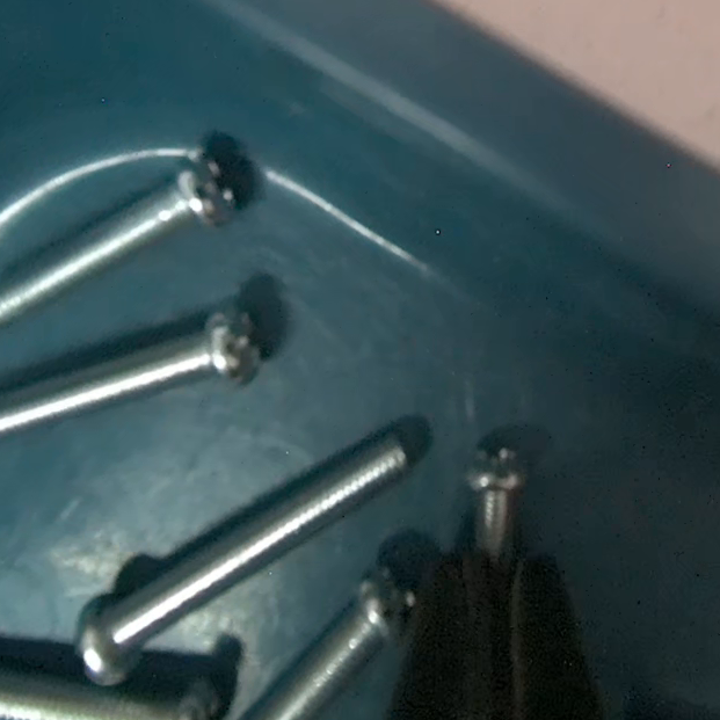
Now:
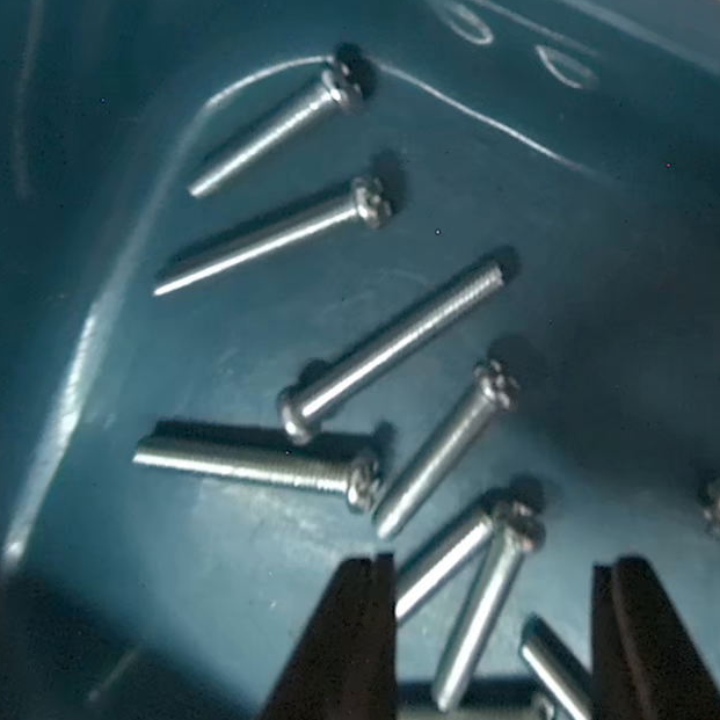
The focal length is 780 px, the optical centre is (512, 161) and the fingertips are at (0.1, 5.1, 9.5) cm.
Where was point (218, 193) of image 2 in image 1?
[19, 319]
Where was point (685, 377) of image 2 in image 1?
[628, 602]
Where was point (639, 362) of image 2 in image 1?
[571, 581]
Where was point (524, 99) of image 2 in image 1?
[446, 230]
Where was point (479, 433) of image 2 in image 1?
[357, 670]
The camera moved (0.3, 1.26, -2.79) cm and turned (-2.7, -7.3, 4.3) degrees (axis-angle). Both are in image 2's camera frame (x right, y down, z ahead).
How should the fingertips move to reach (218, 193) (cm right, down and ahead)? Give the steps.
Same point in image 1: (19, 319)
Lens distortion: small
Corrected for the turn = (19, 319) rotated by (2.7, 7.3, -4.3) degrees = (162, 302)
Disparity in y = 302 - 193 = 109 px
Pixels from centre = 302 - 161 = 141 px
Depth = (focal length · move down - pixels from centre · move ahead) / disparity = (780 · 1.26 - 141 · (-2.79)) / 109 = (982.8 - (-393.39)) / 109 = 1376.19 / 109 = 12.6 cm
Right of the camera = (x - centre x) · depth / focal length = (218 - 512) · 12.6 / 780 = -4.7 cm
Down from the camera = (y - centre y) · depth / focal length = (193 - 161) · 12.6 / 780 = 0.5 cm
Offset = (right, down, depth) - fingertips = (-4.7, 0.5, 12.6) - (0.1, 5.1, 9.5) = (-4.8, -4.6, 3.1) cm
Between the fingers? no
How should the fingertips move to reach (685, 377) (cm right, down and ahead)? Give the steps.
Same point in image 1: (628, 602)
Lens distortion: small
Corrected for the turn = (628, 602) rotated by (2.7, 7.3, -4.3) degrees = (760, 553)
Disparity in y = 553 - 377 = 176 px
Pixels from centre = 553 - 161 = 392 px
Depth = (focal length · move down - pixels from centre · move ahead) / disparity = (780 · 1.26 - 392 · (-2.79)) / 176 = (982.8 - (-1093.68)) / 176 = 2076.48 / 176 = 11.8 cm
Right of the camera ≈ 2.6 cm
Down from the camera ≈ 3.0 cm
Offset = (right, down, depth) - fingertips = (2.6, 3.0, 11.8) - (0.1, 5.1, 9.5) = (2.5, -2.1, 2.3) cm
Between the fingers? no
